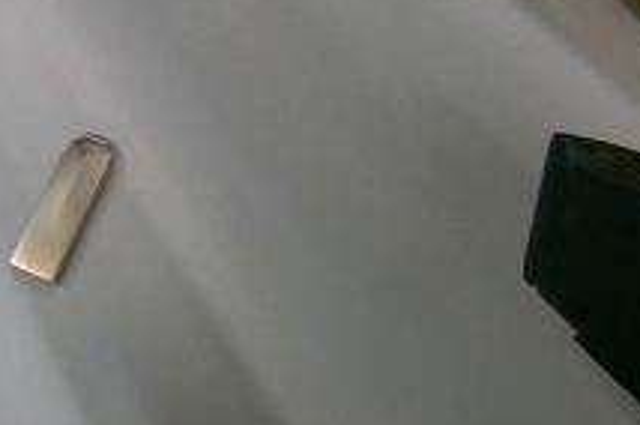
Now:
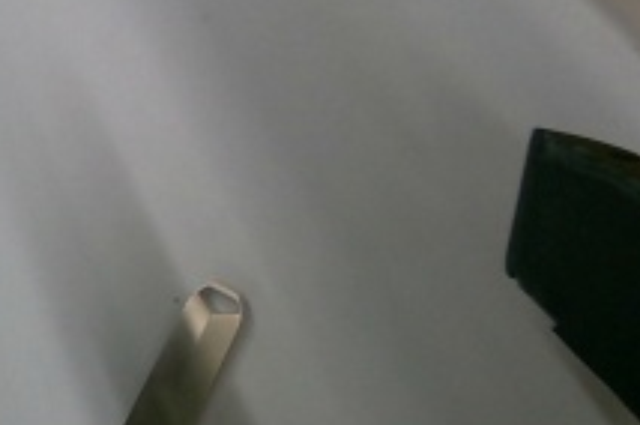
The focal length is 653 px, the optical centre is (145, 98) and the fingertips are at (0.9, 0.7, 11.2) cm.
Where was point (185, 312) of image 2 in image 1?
[65, 157]
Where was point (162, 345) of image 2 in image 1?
[47, 181]
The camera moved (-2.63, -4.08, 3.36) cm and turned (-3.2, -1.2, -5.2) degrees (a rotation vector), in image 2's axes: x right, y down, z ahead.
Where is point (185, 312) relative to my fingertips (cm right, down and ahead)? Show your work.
Match in image 1: (65, 157)
Lens distortion: small
With the camera's turn undone = (65, 157) rotated by (3.2, 1.2, 5.2) degrees = (76, 114)
Shift in y = 114 - 312 = -198 px
Pixels from centre = 114 - 98 = 16 px
Depth = (focal length · move down - pixels from centre · move ahead) / shift = (653 · (-4.08) - 16 · 3.36) / (-198) = (-2664.24 - 53.76) / (-198) = -2718 / (-198) = 13.7 cm
Right of the camera = (x - centre x) · depth / focal length = (185 - 145) · 13.7 / 653 = 0.8 cm
Down from the camera = (y - centre y) · depth / focal length = (312 - 98) · 13.7 / 653 = 4.5 cm
From the fingertips = (right, down, depth) - fingertips = (0.8, 4.5, 13.7) - (0.9, 0.7, 11.2) = (-0.1, 3.8, 2.5) cm
If I closed now, would that point be between the fingertips? no
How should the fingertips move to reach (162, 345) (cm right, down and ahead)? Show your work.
Match in image 1: (47, 181)
Lens distortion: small
With the camera's turn undone = (47, 181) rotated by (3.2, 1.2, 5.2) degrees = (56, 136)
Shift in y = 136 - 345 = -209 px
Pixels from centre = 136 - 98 = 38 px
Depth = (focal length · move down - pixels from centre · move ahead) / shift = (653 · (-4.08) - 38 · 3.36) / (-209) = (-2664.24 - 127.68) / (-209) = -2791.92 / (-209) = 13.4 cm
Right of the camera = (x - centre x) · depth / focal length = (162 - 145) · 13.4 / 653 = 0.3 cm
Down from the camera = (y - centre y) · depth / focal length = (345 - 98) · 13.4 / 653 = 5.1 cm
From the fingertips = (right, down, depth) - fingertips = (0.3, 5.1, 13.4) - (0.9, 0.7, 11.2) = (-0.6, 4.4, 2.2) cm
If I closed now, would that point be between the fingertips? no
